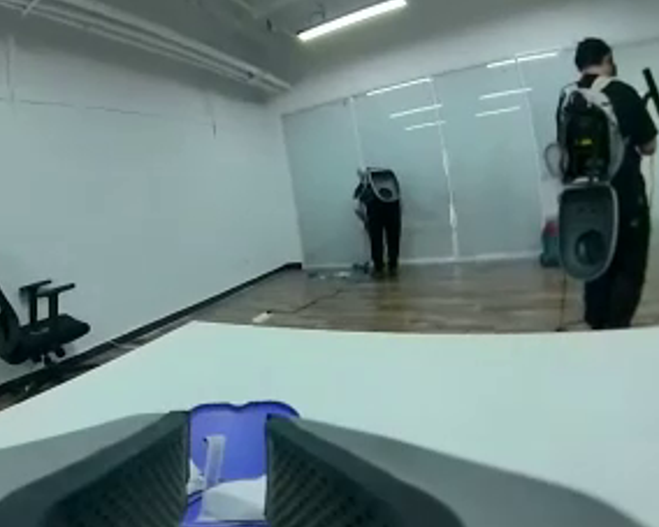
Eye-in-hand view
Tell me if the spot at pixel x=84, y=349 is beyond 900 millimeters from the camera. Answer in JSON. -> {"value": true}
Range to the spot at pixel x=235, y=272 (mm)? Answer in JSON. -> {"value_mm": 3897}
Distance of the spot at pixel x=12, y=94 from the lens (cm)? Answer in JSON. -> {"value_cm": 163.3}
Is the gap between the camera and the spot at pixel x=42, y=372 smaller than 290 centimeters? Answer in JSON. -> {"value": true}
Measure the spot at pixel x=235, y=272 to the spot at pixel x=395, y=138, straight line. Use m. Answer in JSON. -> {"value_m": 2.571}
